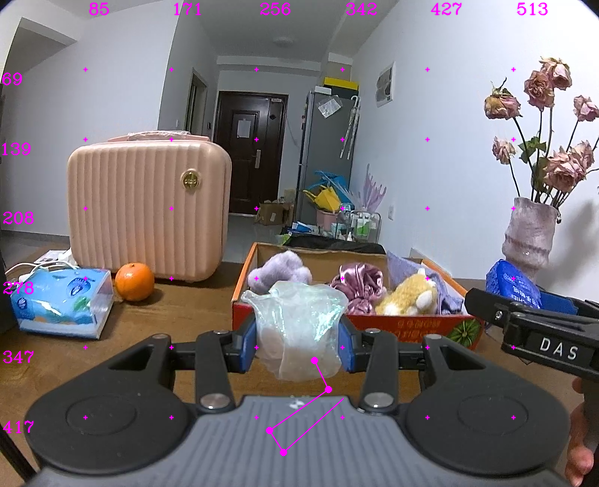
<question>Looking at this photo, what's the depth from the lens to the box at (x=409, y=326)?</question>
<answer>28.9 cm</answer>
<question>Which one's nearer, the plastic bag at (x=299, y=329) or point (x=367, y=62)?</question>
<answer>the plastic bag at (x=299, y=329)</answer>
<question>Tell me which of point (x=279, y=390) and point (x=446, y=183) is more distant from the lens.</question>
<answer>point (x=446, y=183)</answer>
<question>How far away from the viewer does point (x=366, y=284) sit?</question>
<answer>35.5 cm</answer>
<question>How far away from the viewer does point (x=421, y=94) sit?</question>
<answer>139.4 cm</answer>
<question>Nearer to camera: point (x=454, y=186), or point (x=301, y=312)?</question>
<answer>point (x=301, y=312)</answer>
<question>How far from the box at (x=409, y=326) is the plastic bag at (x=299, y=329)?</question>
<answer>21.1 cm</answer>
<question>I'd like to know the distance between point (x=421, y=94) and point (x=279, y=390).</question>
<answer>175.2 cm</answer>
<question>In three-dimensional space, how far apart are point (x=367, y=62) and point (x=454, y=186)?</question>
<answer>210.6 cm</answer>
